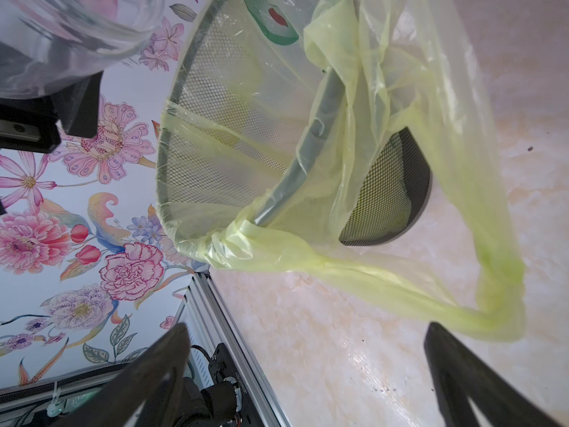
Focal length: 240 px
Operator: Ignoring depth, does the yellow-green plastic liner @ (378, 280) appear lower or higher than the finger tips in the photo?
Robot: Higher
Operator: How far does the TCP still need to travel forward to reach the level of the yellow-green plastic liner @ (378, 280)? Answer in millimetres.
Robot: Around 39 mm
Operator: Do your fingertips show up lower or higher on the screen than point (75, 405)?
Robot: Higher
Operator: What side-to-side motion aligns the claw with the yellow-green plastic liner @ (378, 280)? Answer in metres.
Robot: 0.04 m right
